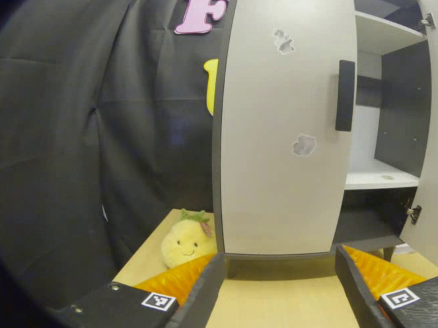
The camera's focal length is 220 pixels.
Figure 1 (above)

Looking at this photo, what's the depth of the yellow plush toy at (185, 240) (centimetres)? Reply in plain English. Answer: The yellow plush toy at (185, 240) sits about 55.9cm away.
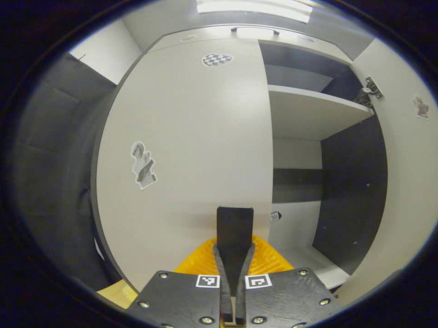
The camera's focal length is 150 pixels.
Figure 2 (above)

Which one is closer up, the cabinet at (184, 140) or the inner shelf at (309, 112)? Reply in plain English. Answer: That's the cabinet.
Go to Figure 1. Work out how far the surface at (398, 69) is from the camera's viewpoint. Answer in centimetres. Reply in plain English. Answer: Somewhere near 40.8cm.
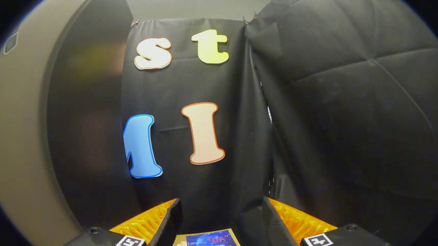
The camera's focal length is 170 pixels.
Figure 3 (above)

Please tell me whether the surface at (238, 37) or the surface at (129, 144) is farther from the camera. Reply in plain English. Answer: The surface at (238, 37), it's more distant.
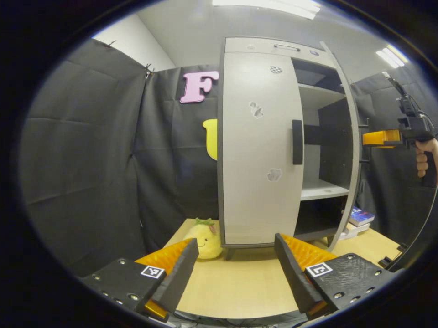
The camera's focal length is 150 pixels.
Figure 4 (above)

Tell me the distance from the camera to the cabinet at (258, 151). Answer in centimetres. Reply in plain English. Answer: 42.5cm, roughly.
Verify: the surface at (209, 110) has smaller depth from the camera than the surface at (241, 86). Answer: no
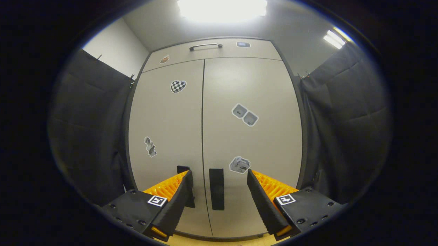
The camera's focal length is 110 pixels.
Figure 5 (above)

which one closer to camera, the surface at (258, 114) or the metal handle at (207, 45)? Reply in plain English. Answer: The surface at (258, 114).
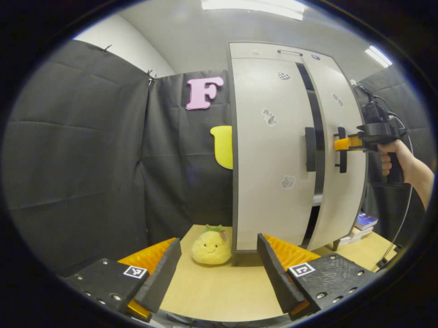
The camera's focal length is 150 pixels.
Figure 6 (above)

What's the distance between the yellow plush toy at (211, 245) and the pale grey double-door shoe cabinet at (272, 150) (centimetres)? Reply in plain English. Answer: That's roughly 49.3cm.
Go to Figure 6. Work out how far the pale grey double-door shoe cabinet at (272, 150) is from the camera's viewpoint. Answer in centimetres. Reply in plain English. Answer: 42.2cm, roughly.
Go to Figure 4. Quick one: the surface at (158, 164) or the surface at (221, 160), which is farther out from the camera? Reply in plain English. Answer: That's the surface at (158, 164).
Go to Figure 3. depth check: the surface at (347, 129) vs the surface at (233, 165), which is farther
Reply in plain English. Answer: The surface at (233, 165).
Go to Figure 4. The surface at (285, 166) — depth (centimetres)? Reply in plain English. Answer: That's 42.0cm.
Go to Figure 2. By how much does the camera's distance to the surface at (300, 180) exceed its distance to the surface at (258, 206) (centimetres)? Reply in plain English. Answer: Estimated 25.8cm.
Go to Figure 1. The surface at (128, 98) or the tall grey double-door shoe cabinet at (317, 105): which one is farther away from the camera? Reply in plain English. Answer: I think the surface at (128, 98).
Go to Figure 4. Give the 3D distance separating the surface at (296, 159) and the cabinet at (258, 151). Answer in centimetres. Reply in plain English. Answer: Close to 11.8cm.
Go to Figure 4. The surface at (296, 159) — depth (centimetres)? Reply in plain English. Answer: It's roughly 38.2cm from the lens.
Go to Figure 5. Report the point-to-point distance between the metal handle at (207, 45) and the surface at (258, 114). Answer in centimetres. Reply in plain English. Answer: I get 31.4cm.
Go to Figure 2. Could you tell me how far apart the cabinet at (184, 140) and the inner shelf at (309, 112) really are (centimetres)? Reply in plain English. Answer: Approximately 23.3cm.
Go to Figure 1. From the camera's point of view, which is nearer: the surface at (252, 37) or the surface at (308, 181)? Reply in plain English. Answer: The surface at (252, 37) is nearer the lens.
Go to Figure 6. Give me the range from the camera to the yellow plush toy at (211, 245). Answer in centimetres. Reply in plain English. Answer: Around 52.6cm.
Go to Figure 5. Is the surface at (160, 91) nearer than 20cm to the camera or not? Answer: no
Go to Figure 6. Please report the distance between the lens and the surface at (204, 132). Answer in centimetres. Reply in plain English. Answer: That's 96.2cm.
